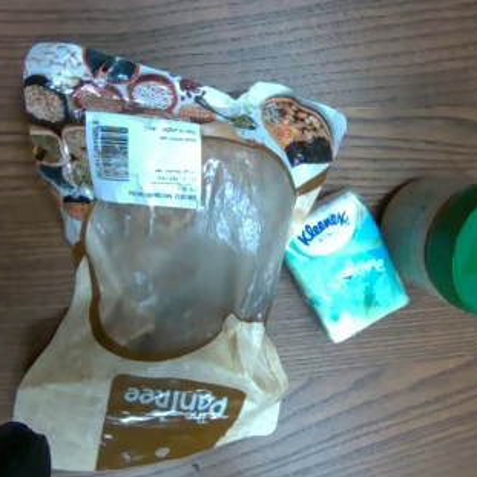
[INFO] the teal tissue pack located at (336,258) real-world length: 73 millimetres.
